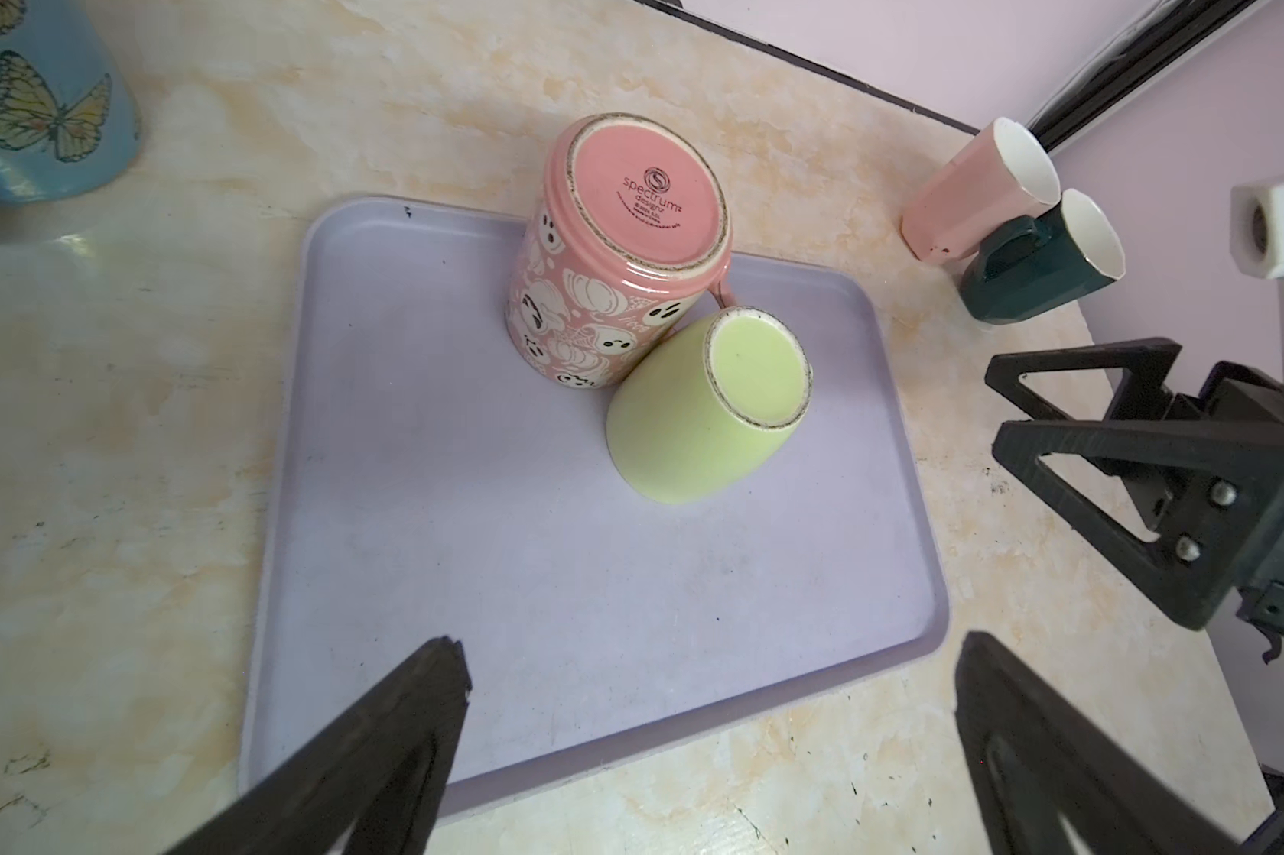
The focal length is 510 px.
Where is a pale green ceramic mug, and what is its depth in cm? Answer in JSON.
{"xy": [710, 404], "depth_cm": 21.7}
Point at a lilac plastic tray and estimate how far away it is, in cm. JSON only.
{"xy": [644, 620], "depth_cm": 26.9}
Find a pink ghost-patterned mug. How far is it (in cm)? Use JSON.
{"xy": [628, 241], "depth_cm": 20.3}
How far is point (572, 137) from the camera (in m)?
0.205
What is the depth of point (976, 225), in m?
0.446
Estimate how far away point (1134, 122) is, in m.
0.655
